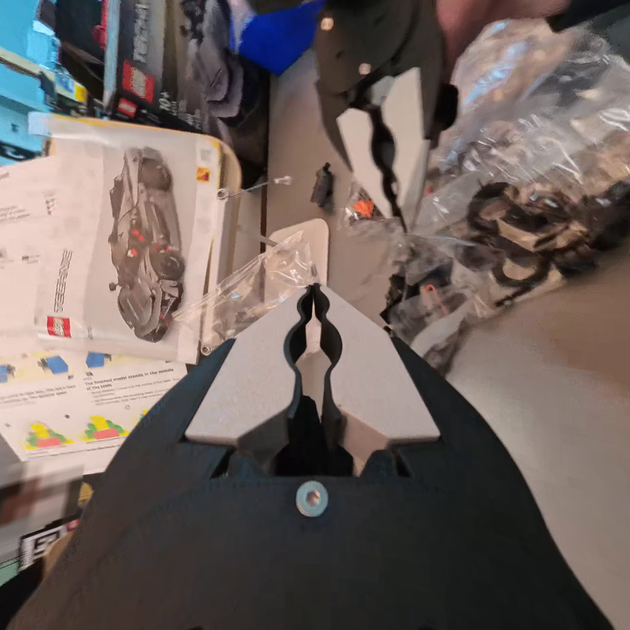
Q: Please tell me the depth of the spot at (405, 103) as seen from the camera. Reply in plain English.
A: Estimated at 17.5 cm.
Q: Please tell me the depth of the spot at (130, 353) as seen from the camera. Reply in plain English.
A: Estimated at 32.7 cm.
Q: Please tell me the depth of the white mat @ (306, 235) as seen from the camera. Reply in plain English.
A: Estimated at 46.5 cm.
Q: Please tell me the depth of the Lego box @ (146, 68) as seen from the camera. Reply in plain English.
A: Estimated at 39.8 cm.
